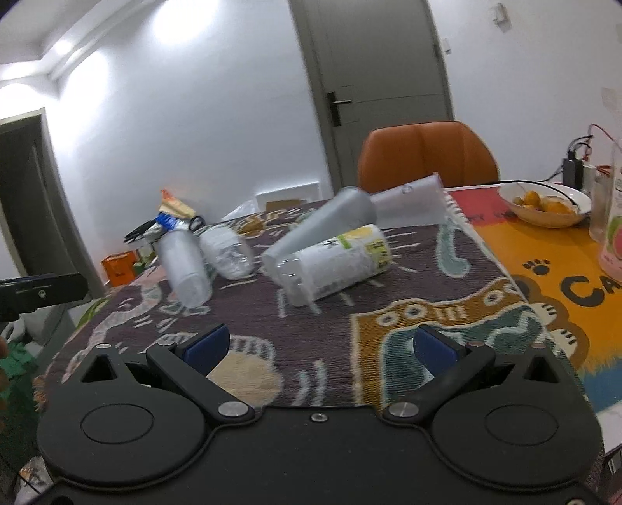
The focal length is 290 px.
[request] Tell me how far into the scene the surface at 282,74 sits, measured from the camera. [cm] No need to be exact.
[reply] 155 centimeters
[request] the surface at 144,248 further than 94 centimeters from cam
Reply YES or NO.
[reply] YES
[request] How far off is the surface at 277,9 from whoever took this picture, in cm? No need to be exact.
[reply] 134 centimeters
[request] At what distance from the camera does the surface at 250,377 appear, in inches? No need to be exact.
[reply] 10 inches
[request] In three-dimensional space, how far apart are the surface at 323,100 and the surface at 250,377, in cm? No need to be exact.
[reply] 174 centimeters
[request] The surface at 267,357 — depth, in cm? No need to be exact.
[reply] 27 centimeters
